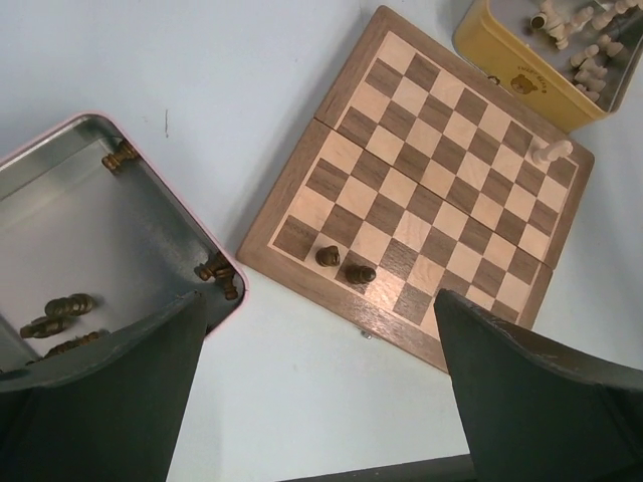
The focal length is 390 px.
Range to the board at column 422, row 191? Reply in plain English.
The depth is 36.8 cm.
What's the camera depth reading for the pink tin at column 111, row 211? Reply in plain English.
I'd estimate 31.8 cm.
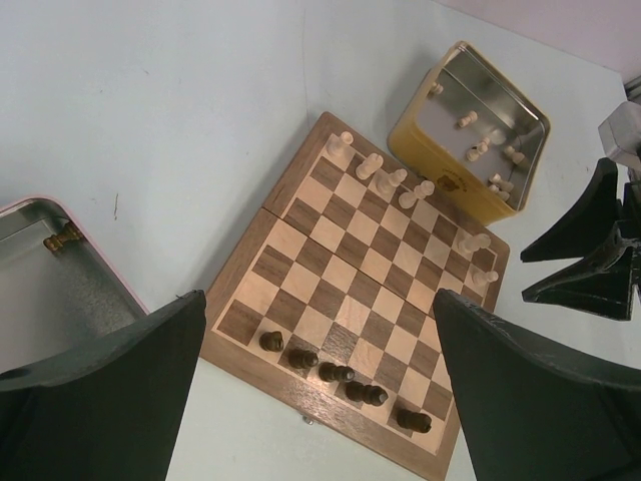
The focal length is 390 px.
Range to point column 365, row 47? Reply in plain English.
The depth is 51.2 cm.
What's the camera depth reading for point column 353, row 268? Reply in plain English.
I'd estimate 39.4 cm.
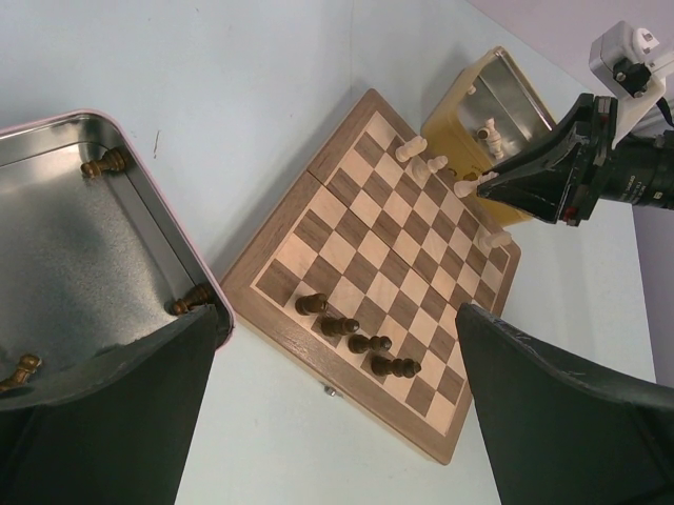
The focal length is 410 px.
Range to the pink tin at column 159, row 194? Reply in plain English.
The depth is 27.3 cm.
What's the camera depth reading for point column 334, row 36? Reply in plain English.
I'd estimate 45.9 cm.
